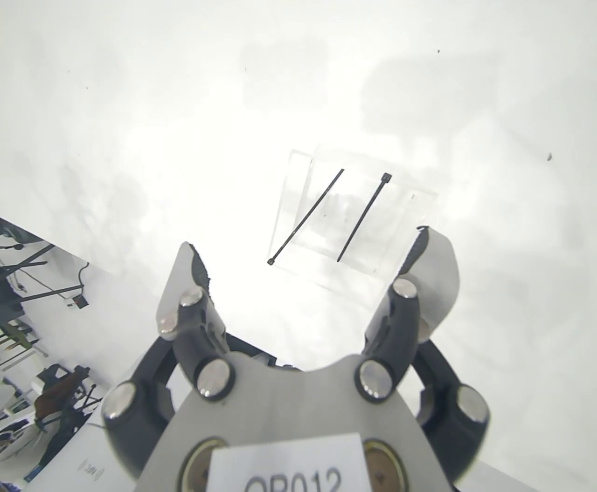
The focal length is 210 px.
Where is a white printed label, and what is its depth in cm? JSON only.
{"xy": [330, 463], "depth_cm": 4.3}
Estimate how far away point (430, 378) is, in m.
0.08
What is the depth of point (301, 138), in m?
0.17
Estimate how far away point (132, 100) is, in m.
0.21
